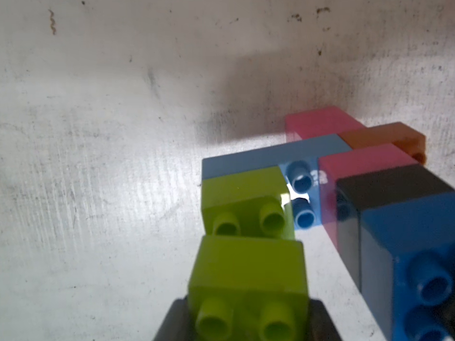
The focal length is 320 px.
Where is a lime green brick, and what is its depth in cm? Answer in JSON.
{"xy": [248, 280], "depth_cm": 8.5}
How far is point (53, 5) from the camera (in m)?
0.15
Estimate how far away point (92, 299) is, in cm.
20.4
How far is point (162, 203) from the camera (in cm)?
19.0
